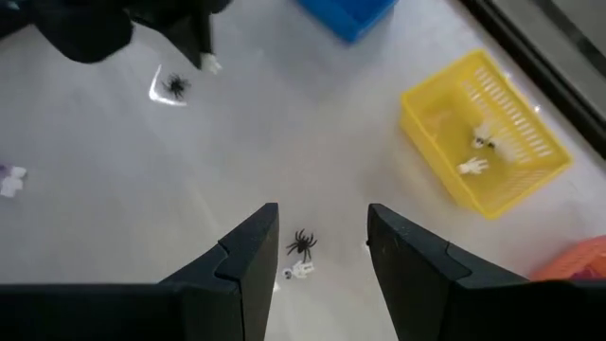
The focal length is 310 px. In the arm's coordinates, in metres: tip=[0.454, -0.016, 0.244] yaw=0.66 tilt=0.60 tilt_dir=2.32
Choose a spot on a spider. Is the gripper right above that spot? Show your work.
Spider: at (304, 242)
Going straight down, the gripper lands at: (324, 236)
Offset right in the image ≈ -0.022 m
Offset up in the image ≈ -0.007 m
Image right, in the arm's axes = (cos(yaw), sin(yaw)) = (cos(0.66), sin(0.66)) = (0.790, 0.613)
Image up, in the arm's axes = (-sin(yaw), cos(yaw)) = (-0.613, 0.790)
Move = offset right × image right + offset up × image up = -0.022 × (0.790, 0.613) + (-0.007) × (-0.613, 0.790) = (-0.013, -0.019) m
New position = tip + move = (0.454, -0.016) + (-0.013, -0.019) = (0.441, -0.035) m
Distance to move = √((-0.013)² + (-0.019)²) = 0.023 m
Lined up (within 0.02 m)? 0.023 ≥ 0.02, so no
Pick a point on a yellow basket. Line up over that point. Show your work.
Yellow basket: at (468, 98)
Going straight down, the gripper lands at: (324, 236)
Offset right in the image ≈ 0.177 m
Offset up in the image ≈ 0.163 m
Image right, in the arm's axes = (cos(yaw), sin(yaw)) = (cos(0.66), sin(0.66)) = (0.790, 0.613)
Image up, in the arm's axes = (-sin(yaw), cos(yaw)) = (-0.613, 0.790)
Move = offset right × image right + offset up × image up = 0.177 × (0.790, 0.613) + 0.163 × (-0.613, 0.790) = (0.040, 0.237) m
New position = tip + move = (0.454, -0.016) + (0.040, 0.237) = (0.494, 0.221) m
Distance to move = √(0.040² + 0.237²) = 0.240 m
Lined up to begin with (within 0.02 m)? 0.240 ≥ 0.02, so no
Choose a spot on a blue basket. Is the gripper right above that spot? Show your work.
Blue basket: at (350, 28)
Going straight down, the gripper lands at: (324, 236)
Offset right in the image ≈ 0.035 m
Offset up in the image ≈ 0.239 m
Image right, in the arm's axes = (cos(yaw), sin(yaw)) = (cos(0.66), sin(0.66)) = (0.790, 0.613)
Image up, in the arm's axes = (-sin(yaw), cos(yaw)) = (-0.613, 0.790)
Move = offset right × image right + offset up × image up = 0.035 × (0.790, 0.613) + 0.239 × (-0.613, 0.790) = (-0.119, 0.210) m
New position = tip + move = (0.454, -0.016) + (-0.119, 0.210) = (0.335, 0.194) m
Distance to move = √((-0.119)² + 0.210²) = 0.241 m
Lined up (within 0.02 m)? 0.241 ≥ 0.02, so no
